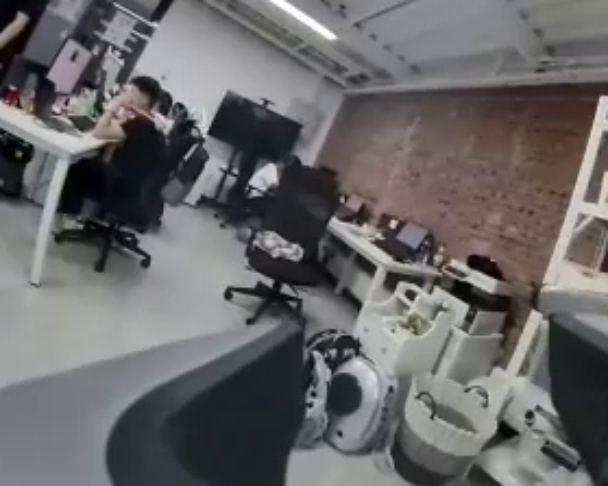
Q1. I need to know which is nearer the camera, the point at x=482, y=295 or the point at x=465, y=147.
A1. the point at x=482, y=295

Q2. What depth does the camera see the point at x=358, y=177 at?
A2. 4.20 meters

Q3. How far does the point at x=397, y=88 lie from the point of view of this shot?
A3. 3.79 meters

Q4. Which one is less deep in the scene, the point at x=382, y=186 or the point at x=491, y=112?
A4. the point at x=491, y=112

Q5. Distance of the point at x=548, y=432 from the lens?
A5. 1.06 meters

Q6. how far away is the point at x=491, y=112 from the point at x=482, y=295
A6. 1.74 meters

